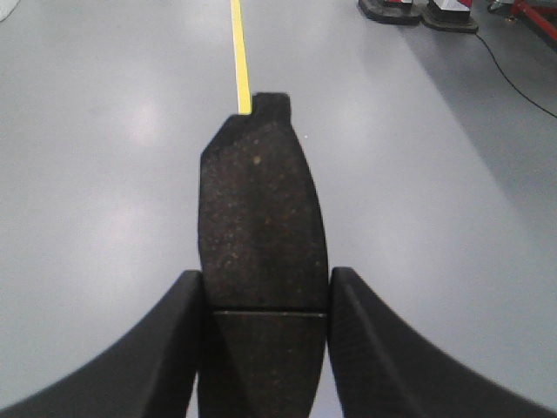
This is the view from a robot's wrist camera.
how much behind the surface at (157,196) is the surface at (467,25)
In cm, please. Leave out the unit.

126

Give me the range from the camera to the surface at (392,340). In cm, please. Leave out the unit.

9

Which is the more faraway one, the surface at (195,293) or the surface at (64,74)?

surface at (64,74)

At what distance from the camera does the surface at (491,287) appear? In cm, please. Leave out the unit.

132

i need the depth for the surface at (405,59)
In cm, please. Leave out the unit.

231

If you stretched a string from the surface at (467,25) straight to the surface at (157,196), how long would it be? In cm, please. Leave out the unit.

228

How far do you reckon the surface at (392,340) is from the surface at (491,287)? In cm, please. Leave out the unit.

143

